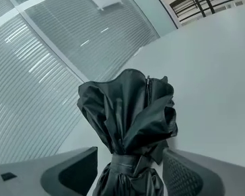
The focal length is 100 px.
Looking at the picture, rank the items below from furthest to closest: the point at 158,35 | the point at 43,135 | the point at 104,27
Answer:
the point at 158,35, the point at 104,27, the point at 43,135

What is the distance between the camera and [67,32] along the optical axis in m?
0.561

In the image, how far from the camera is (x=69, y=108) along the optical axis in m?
0.579

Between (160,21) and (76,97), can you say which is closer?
(76,97)

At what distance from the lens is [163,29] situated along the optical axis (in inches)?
46.67

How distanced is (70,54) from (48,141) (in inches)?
20.94

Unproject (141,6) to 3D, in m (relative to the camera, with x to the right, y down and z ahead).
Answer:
(0.203, -1.084, 0.954)

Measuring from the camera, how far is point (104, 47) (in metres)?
0.704

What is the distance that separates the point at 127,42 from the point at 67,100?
2.161ft

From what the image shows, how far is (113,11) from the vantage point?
74.5 cm

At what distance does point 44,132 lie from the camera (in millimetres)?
491

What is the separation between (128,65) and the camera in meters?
0.684

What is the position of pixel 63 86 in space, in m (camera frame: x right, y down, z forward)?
(-0.353, -0.073, 0.562)

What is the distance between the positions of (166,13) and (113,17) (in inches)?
48.05

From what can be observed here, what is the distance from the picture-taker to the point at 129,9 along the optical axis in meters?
0.846

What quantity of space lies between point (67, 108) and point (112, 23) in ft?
2.408

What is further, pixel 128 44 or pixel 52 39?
pixel 128 44
